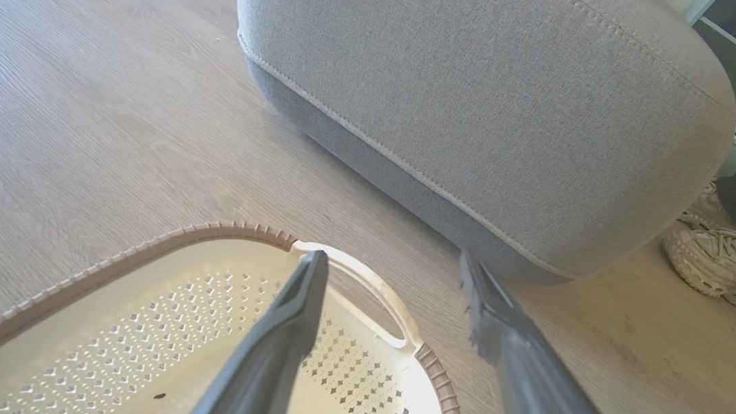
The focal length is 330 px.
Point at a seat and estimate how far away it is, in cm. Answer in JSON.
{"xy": [516, 106], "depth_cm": 31.5}
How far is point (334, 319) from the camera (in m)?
0.251
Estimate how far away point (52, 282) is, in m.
0.283
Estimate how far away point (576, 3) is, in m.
0.274
